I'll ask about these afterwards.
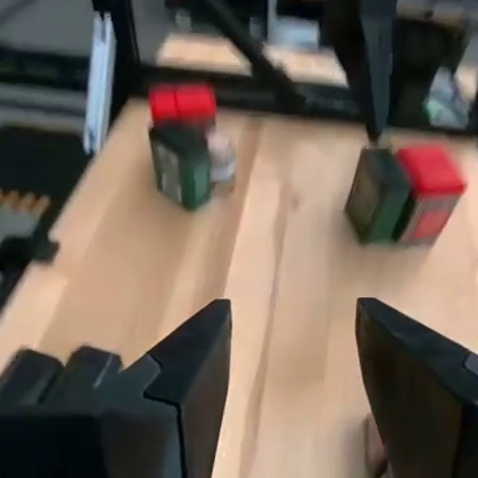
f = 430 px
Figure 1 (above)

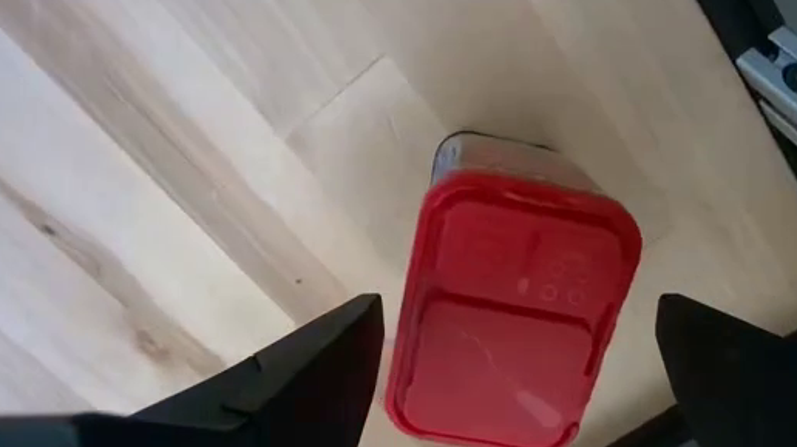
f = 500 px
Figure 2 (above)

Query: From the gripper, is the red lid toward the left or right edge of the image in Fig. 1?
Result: Right
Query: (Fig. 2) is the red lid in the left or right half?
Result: Right
